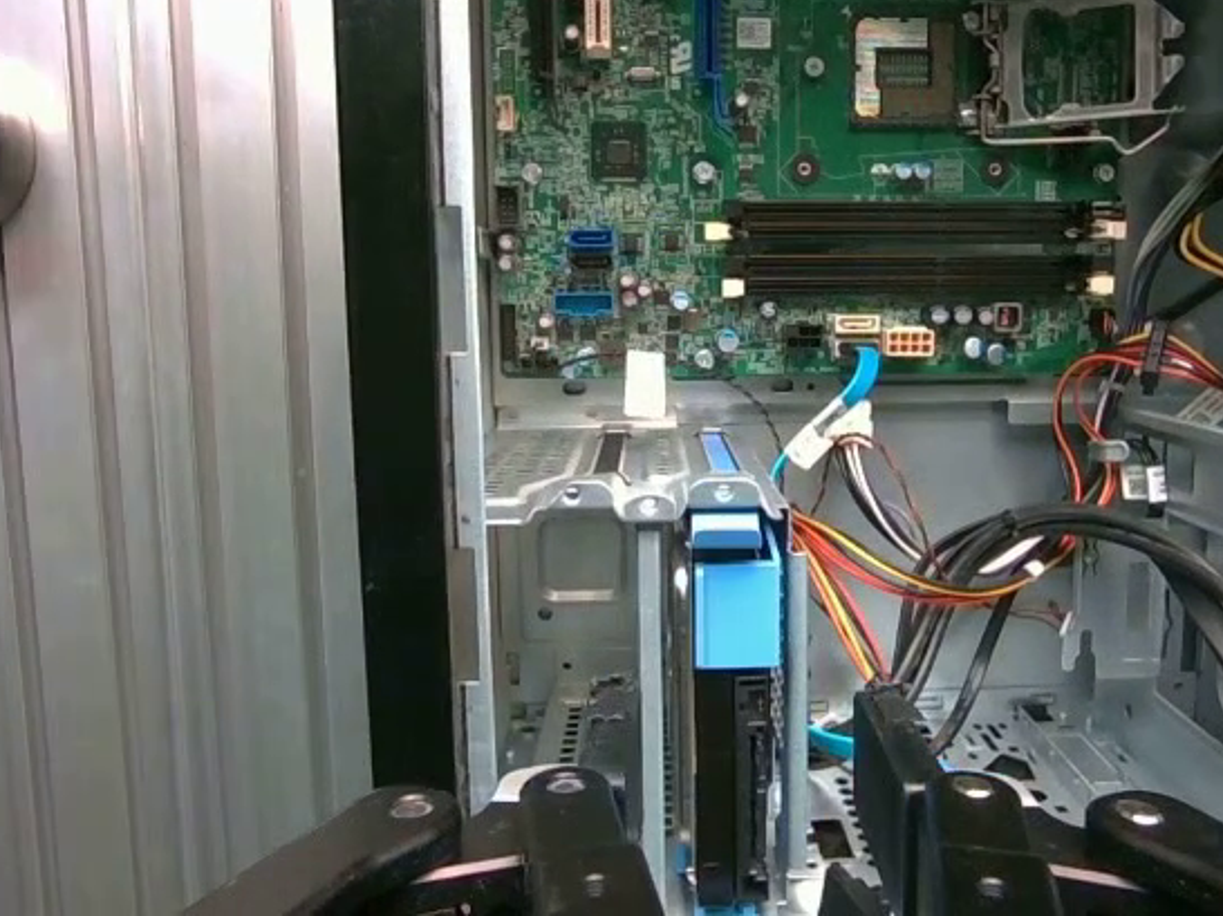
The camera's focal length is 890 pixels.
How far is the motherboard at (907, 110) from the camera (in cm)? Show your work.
Actual span ~ 23.6 cm
Opposite edges: (493, 110), (1136, 110)
Apparent span = 1136 - 493 = 643 px
Distance from the camera = focal length * actual span / apparent span = 890 * 23.6 / 643 = 32.7 cm
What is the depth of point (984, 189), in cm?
34.5
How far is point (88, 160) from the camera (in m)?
0.35
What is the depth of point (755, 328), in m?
0.35
